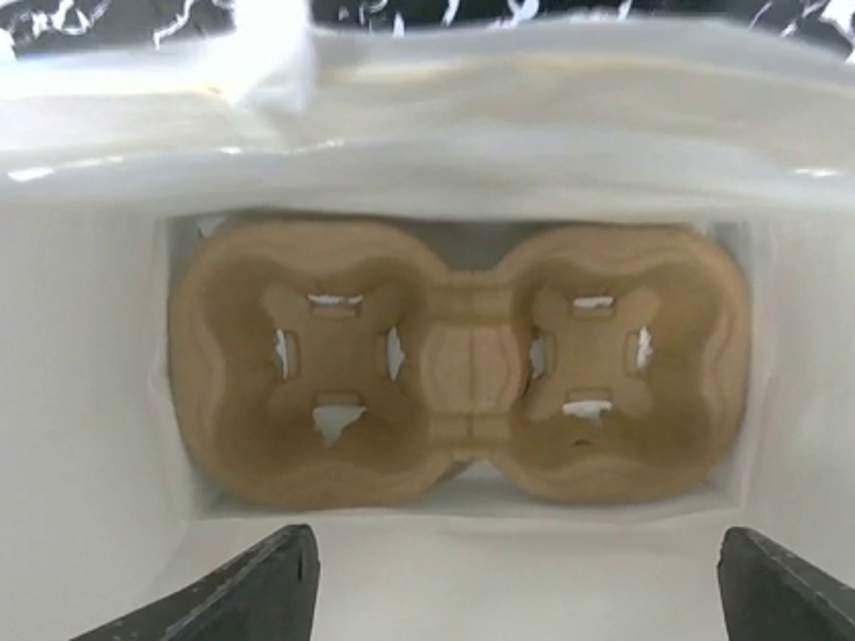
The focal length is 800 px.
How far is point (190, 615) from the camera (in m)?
0.099
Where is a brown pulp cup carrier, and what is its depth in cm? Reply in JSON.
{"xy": [584, 366], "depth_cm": 34.9}
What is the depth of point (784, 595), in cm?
11.1
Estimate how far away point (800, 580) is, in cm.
11.0
